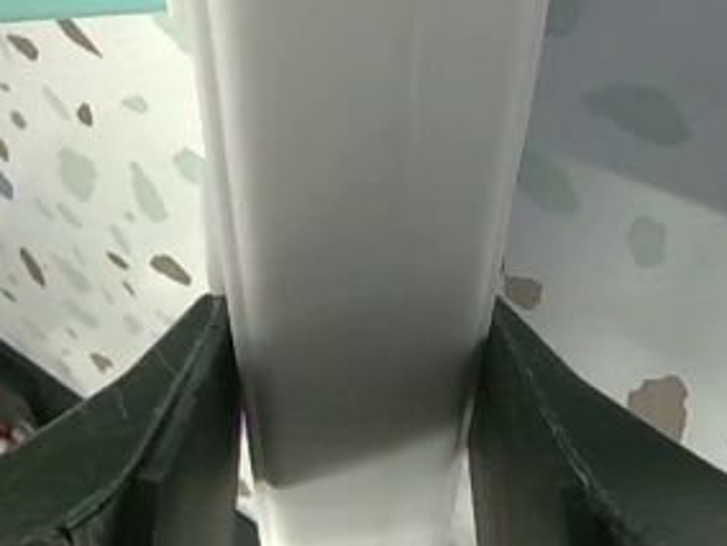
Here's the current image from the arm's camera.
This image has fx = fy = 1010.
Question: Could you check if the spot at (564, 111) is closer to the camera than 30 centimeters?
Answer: yes

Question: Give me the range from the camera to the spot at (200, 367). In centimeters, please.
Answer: About 11.8 centimeters.

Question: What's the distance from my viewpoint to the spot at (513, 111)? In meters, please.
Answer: Around 0.093 meters.

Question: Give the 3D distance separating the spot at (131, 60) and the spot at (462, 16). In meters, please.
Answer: Estimated: 0.169 meters.

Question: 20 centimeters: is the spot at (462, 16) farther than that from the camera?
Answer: no

